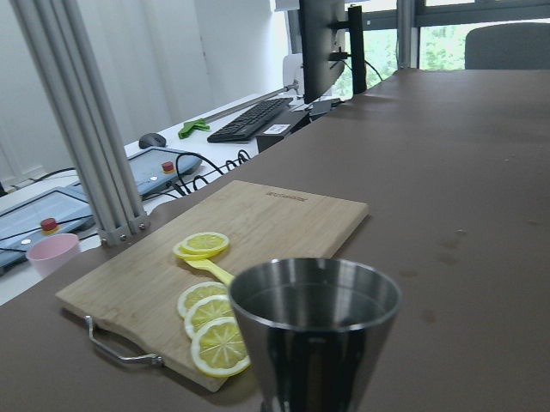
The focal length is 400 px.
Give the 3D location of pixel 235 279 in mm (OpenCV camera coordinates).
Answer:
(-11, 20, 113)

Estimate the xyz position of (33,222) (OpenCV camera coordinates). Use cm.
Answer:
(-50.9, 3.0, 83.7)

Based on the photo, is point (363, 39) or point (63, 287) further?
point (363, 39)

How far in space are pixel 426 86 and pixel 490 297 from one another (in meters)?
0.938

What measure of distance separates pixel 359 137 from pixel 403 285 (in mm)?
484

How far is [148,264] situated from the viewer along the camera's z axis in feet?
1.571

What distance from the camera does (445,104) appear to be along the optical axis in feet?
3.242

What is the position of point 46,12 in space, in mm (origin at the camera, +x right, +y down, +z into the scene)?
(-249, -214, 432)

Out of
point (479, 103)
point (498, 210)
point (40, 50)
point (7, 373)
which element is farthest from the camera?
point (479, 103)

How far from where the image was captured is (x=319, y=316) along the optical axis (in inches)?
4.93

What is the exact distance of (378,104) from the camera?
1.059 metres

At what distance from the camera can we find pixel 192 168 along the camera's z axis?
40.73 inches

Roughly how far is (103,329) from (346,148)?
55.8 centimetres

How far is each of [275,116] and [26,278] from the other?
37.95 inches

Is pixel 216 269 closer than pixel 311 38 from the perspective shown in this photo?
Yes

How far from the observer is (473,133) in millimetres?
792

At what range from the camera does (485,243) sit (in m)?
0.469

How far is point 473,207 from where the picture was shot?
1.786 feet

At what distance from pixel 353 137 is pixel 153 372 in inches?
25.06

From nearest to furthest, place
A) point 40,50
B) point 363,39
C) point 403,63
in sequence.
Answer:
point 40,50, point 363,39, point 403,63

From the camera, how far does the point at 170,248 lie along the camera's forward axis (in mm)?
507

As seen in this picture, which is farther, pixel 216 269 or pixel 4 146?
pixel 4 146

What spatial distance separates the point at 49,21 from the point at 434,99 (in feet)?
2.946
